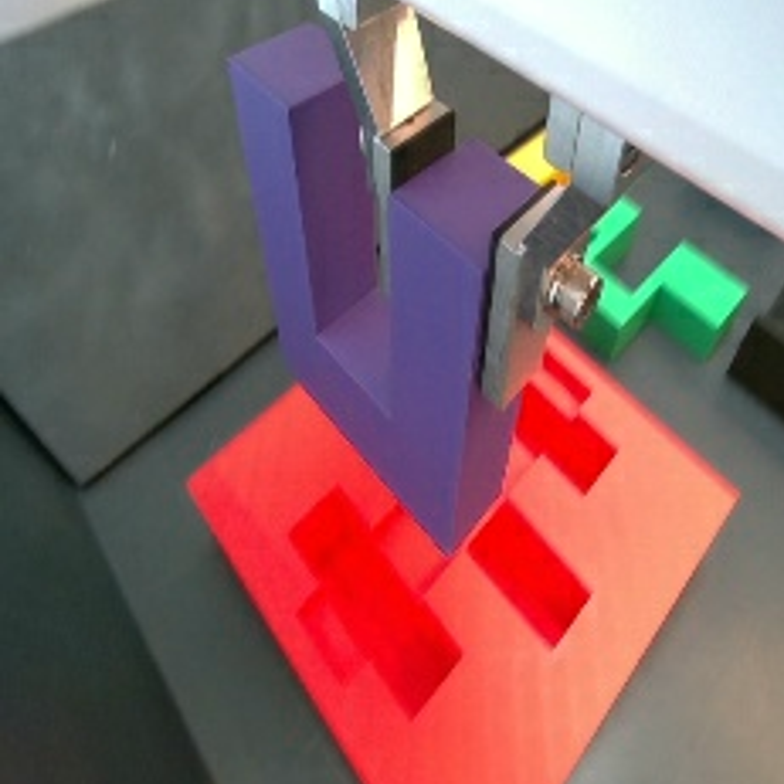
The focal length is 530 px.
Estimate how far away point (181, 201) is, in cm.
39.3
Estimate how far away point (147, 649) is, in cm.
32.1
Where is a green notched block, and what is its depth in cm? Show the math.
Position in the image: (690, 296)
Endpoints: (604, 358), (687, 242)
Apparent span = √((687 − 604)² + (358 − 242)²) = 143 px
Real span ≈ 10.8 cm
Depth = focal length × real span ÷ apparent span = 530 × 10.8 ÷ 143 = 40.0 cm
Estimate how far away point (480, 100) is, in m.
0.530
